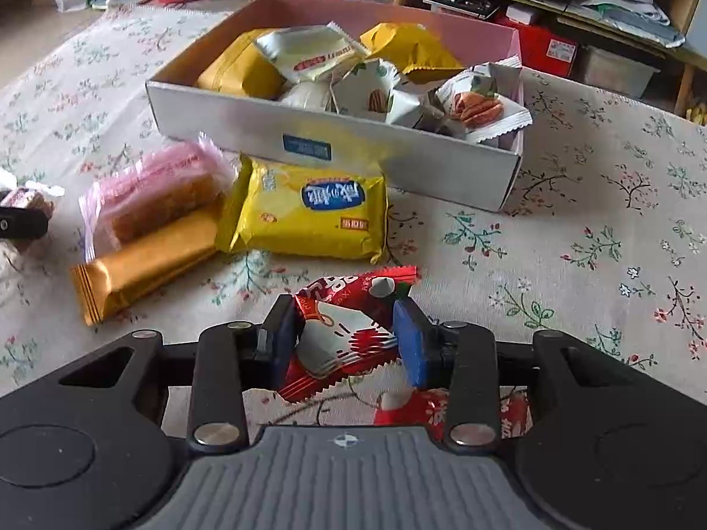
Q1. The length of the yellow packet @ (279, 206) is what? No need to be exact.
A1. about 87 millimeters

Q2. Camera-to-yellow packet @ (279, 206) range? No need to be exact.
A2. about 225 millimeters

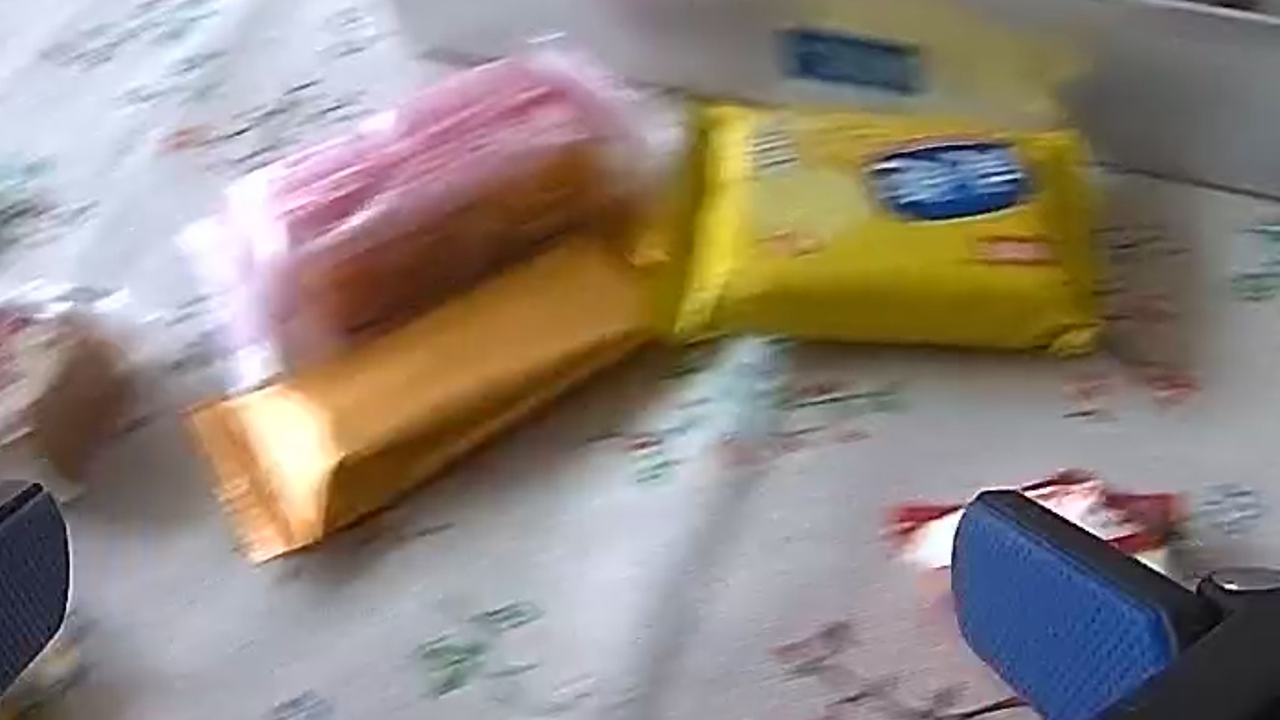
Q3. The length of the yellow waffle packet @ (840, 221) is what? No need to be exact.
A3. about 78 millimeters

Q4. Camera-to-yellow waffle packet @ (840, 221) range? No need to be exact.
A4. about 255 millimeters

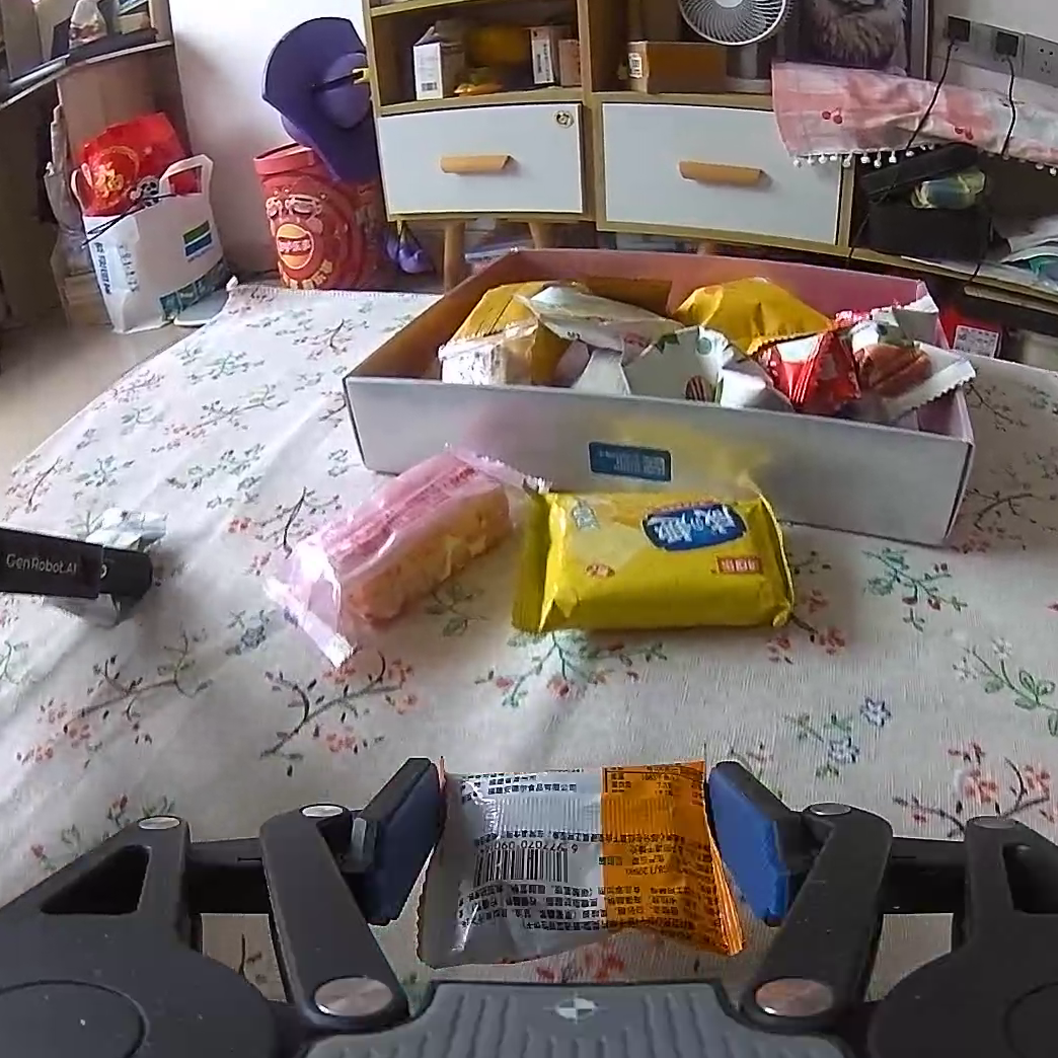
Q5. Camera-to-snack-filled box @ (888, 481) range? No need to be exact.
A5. about 253 millimeters

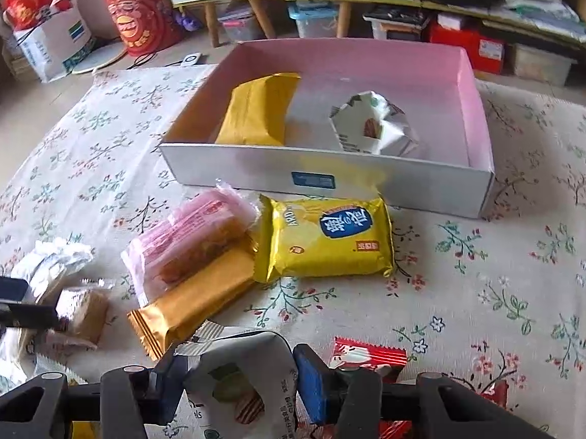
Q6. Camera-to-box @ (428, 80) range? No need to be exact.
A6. about 329 millimeters

